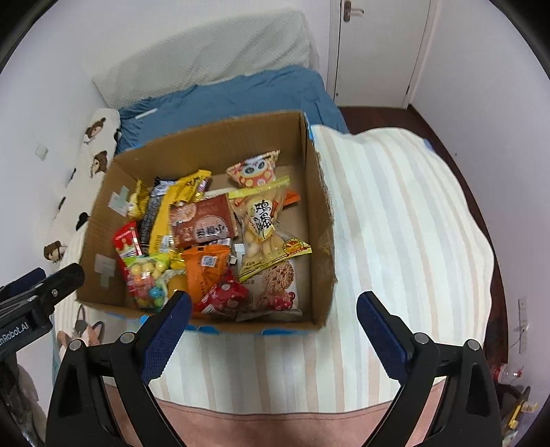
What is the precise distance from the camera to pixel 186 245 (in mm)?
289

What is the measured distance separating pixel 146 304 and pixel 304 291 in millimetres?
241

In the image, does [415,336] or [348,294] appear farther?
[348,294]

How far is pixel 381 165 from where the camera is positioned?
333 millimetres

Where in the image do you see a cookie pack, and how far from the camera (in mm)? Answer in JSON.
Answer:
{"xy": [275, 285], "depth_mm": 269}

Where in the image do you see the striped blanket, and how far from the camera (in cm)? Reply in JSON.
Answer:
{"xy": [395, 224], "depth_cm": 29.6}

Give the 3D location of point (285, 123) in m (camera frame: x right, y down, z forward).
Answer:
(0.021, -0.156, 0.272)

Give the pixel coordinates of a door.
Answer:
(374, 47)

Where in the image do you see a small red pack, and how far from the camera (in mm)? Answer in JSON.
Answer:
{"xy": [225, 295], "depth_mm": 235}

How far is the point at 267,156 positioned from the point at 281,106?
1.08 meters

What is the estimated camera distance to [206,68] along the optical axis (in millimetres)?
1151

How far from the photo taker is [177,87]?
1193 millimetres

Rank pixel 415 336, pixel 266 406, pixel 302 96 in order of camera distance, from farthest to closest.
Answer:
1. pixel 302 96
2. pixel 266 406
3. pixel 415 336

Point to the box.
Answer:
(319, 220)

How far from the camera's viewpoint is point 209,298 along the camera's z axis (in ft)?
0.79

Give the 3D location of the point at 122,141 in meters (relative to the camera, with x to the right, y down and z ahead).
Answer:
(-0.923, -0.582, 1.011)

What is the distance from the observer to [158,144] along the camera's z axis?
292 millimetres

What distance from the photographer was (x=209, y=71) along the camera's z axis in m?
1.18

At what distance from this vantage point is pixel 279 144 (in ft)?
1.02

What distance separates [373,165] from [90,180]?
4.050ft

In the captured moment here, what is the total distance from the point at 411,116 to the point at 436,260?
7.401 feet

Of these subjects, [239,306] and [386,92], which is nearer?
[239,306]
